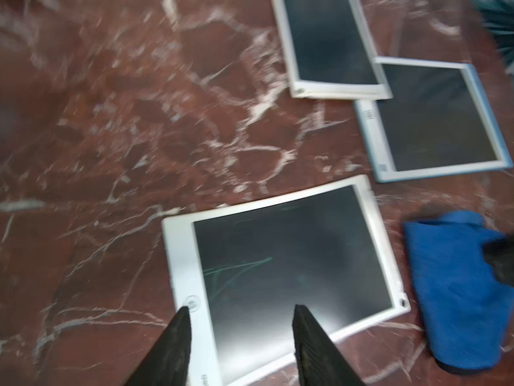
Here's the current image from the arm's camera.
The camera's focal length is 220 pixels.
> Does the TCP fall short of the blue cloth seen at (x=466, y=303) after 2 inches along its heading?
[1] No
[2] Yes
2
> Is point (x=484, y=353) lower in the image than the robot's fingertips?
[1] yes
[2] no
1
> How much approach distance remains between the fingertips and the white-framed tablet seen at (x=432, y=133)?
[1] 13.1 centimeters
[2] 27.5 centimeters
2
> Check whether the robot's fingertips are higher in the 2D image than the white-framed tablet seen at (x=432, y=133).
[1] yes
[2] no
2
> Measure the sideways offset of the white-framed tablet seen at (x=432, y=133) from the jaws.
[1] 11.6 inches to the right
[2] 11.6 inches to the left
1
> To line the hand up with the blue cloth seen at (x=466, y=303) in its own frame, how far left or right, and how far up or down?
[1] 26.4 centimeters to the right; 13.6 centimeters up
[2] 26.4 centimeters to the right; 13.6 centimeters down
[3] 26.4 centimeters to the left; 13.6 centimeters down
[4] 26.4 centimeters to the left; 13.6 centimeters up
2
